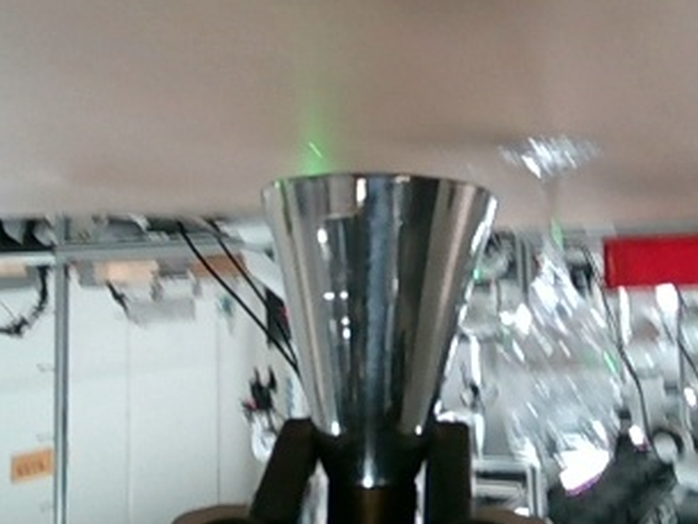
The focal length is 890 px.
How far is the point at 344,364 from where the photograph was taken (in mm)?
140

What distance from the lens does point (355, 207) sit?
0.14 m

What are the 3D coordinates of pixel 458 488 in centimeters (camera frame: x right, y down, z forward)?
(1.7, 3.4, 13.8)

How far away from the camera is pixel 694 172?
75.6 cm

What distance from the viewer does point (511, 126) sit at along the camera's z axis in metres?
0.46

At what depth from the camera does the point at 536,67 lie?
1.066 feet

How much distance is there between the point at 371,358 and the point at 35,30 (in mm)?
182

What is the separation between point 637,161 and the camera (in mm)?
639

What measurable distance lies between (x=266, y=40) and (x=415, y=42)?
49 millimetres

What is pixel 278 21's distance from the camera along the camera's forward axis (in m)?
0.26

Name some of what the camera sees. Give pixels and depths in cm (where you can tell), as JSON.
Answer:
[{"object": "glass", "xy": [554, 378]}, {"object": "cup", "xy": [376, 287], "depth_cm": 13.7}]

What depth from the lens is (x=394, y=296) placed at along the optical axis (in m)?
0.14

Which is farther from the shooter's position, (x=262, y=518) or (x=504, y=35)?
(x=504, y=35)

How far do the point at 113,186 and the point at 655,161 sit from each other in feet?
1.39

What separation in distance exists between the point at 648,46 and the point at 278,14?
5.15 inches

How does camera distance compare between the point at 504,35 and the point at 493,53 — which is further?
the point at 493,53

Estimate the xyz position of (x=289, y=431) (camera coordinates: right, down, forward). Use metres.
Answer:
(-0.010, 0.029, 0.159)

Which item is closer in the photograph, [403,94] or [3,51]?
[3,51]
